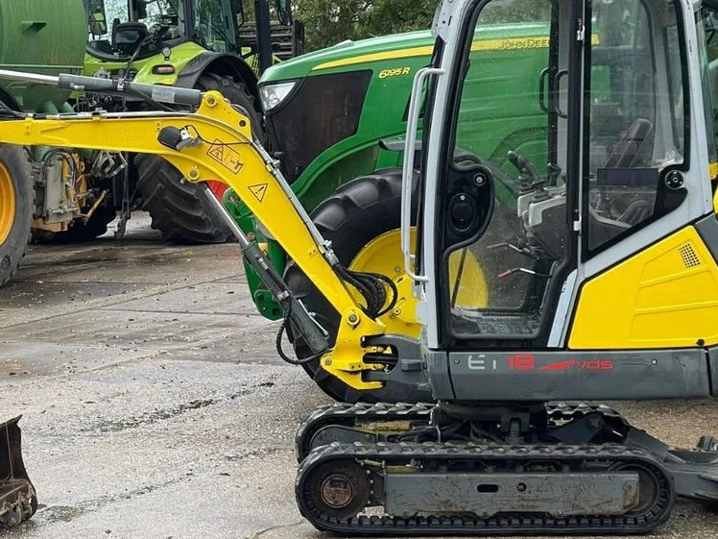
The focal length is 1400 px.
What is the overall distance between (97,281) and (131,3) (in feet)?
13.6

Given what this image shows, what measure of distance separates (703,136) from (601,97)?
418 millimetres

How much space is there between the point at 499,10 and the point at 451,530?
6.60 ft

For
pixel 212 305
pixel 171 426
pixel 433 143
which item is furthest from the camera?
pixel 212 305

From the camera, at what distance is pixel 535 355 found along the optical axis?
216 inches

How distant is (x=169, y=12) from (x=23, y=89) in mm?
2961

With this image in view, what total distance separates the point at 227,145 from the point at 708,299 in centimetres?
210

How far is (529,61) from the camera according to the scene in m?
5.48

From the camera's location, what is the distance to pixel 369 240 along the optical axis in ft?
24.2

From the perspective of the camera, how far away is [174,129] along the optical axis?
593cm

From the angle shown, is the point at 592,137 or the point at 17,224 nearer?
the point at 592,137

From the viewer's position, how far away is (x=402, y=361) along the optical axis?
626 centimetres

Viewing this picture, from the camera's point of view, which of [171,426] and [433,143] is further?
[171,426]

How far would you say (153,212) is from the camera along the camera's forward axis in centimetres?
1549

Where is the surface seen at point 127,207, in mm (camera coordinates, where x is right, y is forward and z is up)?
(-2632, 15877, 708)

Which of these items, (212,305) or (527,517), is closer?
(527,517)

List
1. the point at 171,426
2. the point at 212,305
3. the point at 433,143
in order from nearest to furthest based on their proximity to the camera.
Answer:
the point at 433,143 → the point at 171,426 → the point at 212,305

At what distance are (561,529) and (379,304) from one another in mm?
1462

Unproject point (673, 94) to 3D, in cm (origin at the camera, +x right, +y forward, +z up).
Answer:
(122, 546, 68)

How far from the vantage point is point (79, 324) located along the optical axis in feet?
36.0

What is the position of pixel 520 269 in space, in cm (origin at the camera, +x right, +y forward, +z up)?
(64, 554, 0)

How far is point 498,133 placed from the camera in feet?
18.0

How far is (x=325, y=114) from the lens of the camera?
27.4 feet
